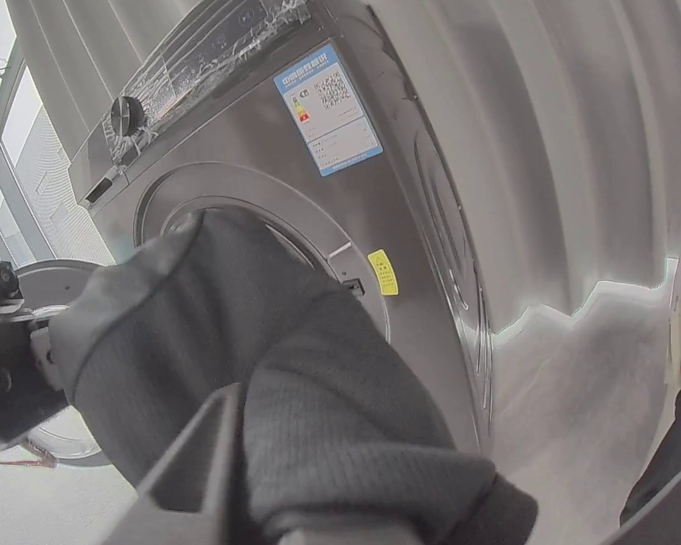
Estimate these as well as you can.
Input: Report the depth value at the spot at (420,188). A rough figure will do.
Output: The camera is 32 centimetres from the spot at (420,188).
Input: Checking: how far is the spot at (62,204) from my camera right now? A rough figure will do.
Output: 159 centimetres or so.
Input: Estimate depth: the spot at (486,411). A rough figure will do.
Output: Depth: 50 centimetres.
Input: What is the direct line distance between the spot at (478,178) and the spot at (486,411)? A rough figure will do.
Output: roughly 46 centimetres
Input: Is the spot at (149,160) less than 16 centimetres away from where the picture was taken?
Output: nope
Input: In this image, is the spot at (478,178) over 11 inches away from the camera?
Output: yep
